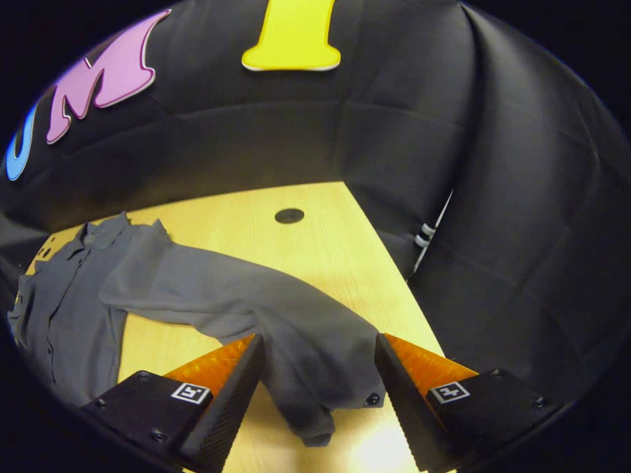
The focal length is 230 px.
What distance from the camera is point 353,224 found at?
383mm

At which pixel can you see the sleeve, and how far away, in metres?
[235, 300], 0.232 metres

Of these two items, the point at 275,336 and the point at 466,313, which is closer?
the point at 275,336

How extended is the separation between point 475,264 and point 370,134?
0.391 meters

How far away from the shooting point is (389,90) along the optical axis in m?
0.334

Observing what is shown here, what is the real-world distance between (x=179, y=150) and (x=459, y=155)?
2.060ft

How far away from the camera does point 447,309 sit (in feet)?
1.522

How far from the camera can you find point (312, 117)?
1.237 ft

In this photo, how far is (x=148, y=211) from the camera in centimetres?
45.1

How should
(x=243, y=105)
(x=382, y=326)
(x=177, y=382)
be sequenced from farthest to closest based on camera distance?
1. (x=243, y=105)
2. (x=382, y=326)
3. (x=177, y=382)

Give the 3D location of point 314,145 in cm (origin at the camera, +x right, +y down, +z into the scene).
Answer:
(-0.2, -21.7, 43.3)

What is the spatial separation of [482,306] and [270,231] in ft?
1.605

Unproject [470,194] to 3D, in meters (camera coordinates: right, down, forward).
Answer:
(0.333, -0.105, 0.389)

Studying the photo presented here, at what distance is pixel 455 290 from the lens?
44.3 centimetres

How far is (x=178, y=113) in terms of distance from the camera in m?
0.298

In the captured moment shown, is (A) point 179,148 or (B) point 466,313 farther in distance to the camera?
(B) point 466,313

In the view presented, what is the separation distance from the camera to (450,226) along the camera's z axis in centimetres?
45.6

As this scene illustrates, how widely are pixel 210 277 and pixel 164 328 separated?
0.101 metres
